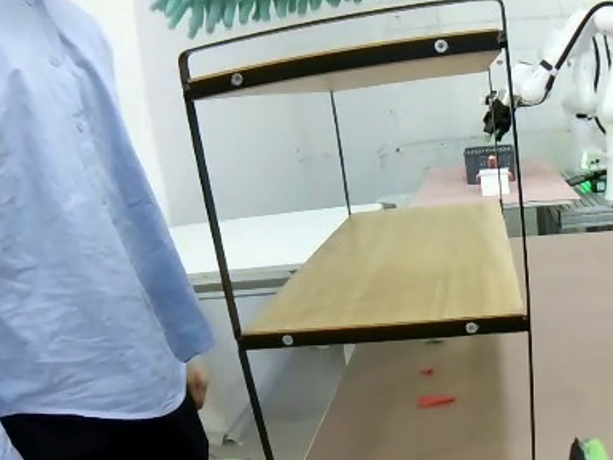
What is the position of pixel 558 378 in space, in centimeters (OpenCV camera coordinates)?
(26.7, 15.5, 55.8)

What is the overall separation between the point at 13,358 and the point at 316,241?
2.956 feet

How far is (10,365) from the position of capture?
552 millimetres

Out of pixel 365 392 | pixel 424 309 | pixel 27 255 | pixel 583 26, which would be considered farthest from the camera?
pixel 583 26

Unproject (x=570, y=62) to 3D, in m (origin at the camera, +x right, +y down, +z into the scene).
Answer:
(1.360, -0.911, 2.735)

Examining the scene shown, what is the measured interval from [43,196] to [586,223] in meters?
1.80

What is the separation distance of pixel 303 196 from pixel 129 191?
2907 millimetres

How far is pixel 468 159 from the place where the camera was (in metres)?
2.27

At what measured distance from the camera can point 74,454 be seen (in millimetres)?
590

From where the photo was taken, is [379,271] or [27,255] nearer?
[379,271]

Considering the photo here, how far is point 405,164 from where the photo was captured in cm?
363.4

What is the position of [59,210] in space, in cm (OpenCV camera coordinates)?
(-26.3, -2.5, 57.8)

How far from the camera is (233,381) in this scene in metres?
2.01

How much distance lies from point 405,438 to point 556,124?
324.1 cm

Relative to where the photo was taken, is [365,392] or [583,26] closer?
[365,392]

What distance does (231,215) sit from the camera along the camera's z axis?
100.74 inches

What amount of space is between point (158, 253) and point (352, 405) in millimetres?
336

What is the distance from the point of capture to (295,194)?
137.19 inches

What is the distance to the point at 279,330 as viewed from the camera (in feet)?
1.31

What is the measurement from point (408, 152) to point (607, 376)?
315.9 cm

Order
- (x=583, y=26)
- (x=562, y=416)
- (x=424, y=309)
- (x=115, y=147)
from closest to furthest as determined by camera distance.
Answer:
1. (x=424, y=309)
2. (x=562, y=416)
3. (x=115, y=147)
4. (x=583, y=26)

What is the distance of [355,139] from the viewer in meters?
3.68

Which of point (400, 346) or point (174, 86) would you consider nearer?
point (400, 346)
